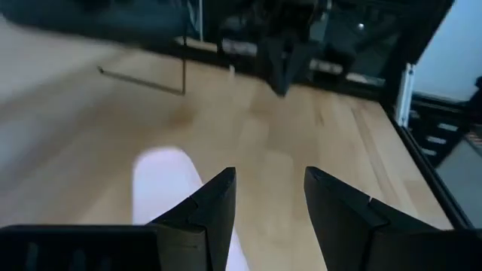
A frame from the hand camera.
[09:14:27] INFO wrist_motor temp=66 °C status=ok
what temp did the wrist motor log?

it logged 66 °c.

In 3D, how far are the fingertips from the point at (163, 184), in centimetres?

21.3

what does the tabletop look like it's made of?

it looks like wood.

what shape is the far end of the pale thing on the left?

it's rounded.

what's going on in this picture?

it's a blurry view past two dark gripper fingers of a tabletop with a pale object on it and some dark equipment in the background.

